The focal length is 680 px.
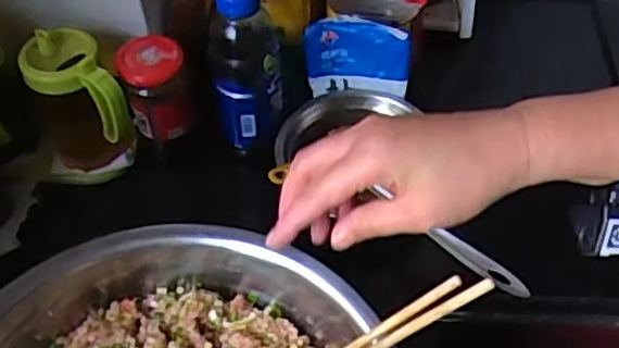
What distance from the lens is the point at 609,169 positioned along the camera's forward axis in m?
0.37

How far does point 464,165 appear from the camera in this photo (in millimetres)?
360

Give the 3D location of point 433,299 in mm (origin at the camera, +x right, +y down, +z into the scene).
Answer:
(85, 86, 462)

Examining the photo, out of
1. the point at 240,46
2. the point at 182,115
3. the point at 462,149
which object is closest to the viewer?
the point at 462,149

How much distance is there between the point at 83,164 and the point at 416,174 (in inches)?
18.42

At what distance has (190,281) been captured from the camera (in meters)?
0.60

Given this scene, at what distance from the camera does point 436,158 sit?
35.9cm

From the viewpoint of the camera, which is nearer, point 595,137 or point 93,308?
point 595,137

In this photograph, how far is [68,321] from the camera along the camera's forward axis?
58.8 centimetres

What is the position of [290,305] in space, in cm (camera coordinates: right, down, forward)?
(-1.6, 11.3, 58.8)

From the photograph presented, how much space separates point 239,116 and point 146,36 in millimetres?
125

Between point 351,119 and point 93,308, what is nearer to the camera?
point 93,308

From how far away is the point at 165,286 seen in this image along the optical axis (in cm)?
60.6

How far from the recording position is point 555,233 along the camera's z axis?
0.63m

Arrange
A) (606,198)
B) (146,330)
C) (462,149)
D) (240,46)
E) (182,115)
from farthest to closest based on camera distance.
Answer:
(182,115), (240,46), (146,330), (606,198), (462,149)

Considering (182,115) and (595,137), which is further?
(182,115)

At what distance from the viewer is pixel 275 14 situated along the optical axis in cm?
67.9

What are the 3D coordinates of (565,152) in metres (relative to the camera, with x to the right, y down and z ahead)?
(0.139, -0.012, 0.366)

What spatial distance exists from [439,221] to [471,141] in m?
0.05

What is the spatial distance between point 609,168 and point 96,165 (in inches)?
21.04

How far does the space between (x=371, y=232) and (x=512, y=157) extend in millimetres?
89

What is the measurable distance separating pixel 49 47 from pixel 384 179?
0.42 meters

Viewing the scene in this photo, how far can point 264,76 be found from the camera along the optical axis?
2.161 ft
